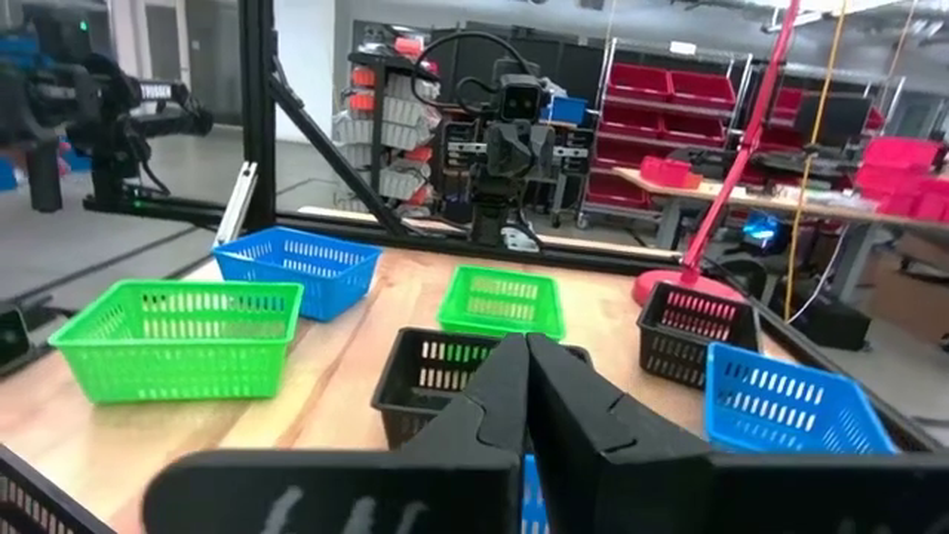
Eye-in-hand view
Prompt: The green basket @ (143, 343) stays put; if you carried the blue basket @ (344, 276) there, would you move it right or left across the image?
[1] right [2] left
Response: 2

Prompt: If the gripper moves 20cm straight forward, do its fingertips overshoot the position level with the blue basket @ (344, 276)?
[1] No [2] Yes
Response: 1

